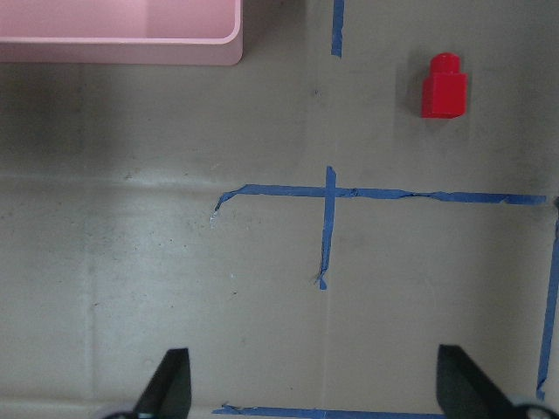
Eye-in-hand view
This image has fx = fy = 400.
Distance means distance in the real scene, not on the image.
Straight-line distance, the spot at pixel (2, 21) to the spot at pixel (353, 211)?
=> Roughly 0.399 meters.
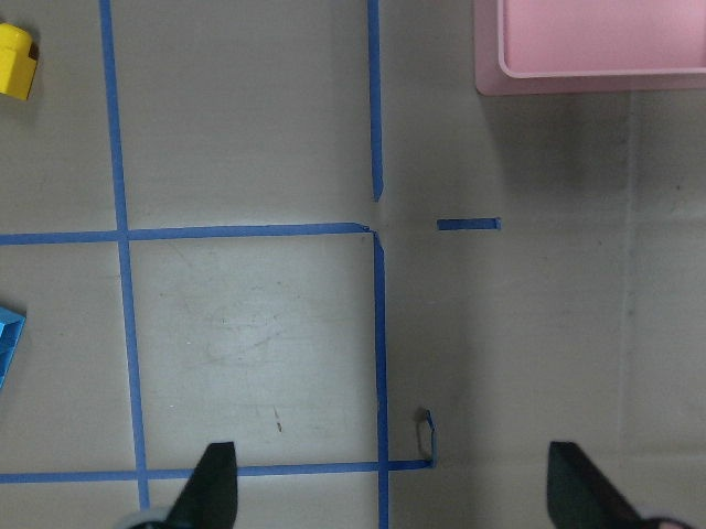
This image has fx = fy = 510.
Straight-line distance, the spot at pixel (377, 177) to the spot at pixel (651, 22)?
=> Roughly 0.286 meters.
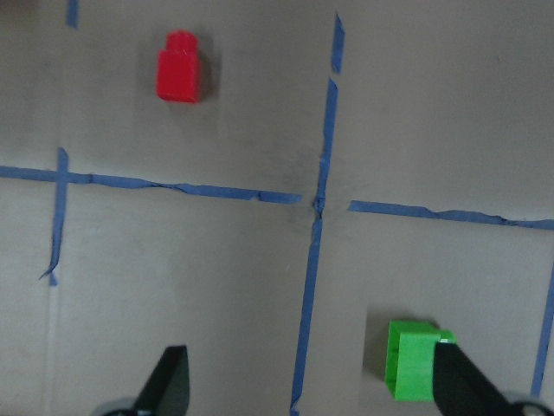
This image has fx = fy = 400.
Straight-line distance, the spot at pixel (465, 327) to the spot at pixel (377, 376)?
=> Roughly 0.099 meters.
